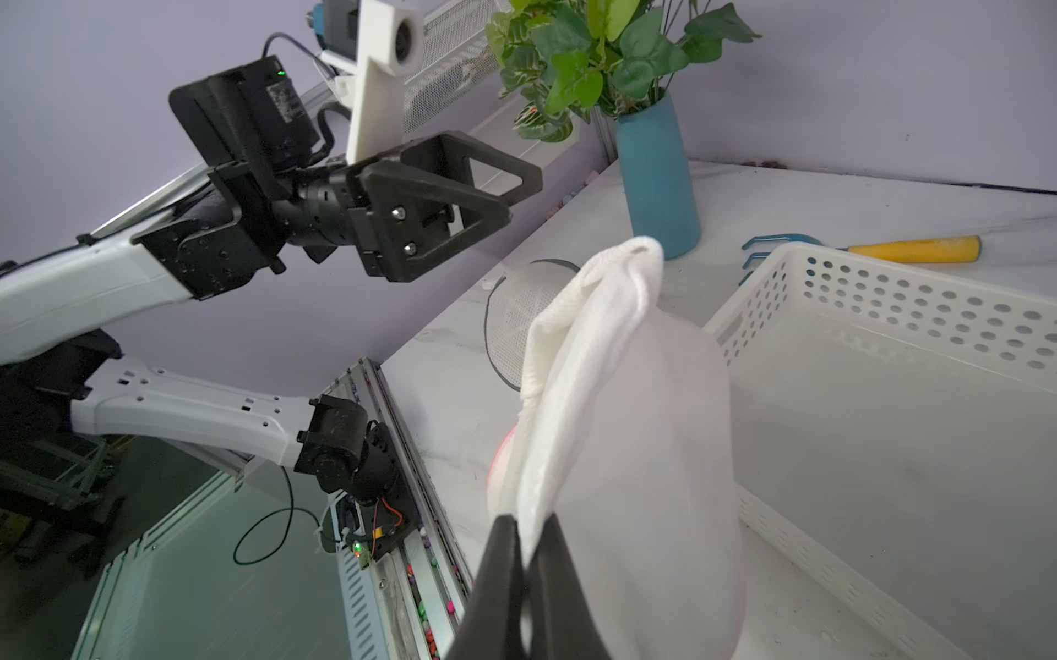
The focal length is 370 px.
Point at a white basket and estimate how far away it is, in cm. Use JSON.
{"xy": [893, 365], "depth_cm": 35.3}
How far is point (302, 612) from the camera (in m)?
0.46
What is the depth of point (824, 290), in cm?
39.7
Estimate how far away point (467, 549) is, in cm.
42.7
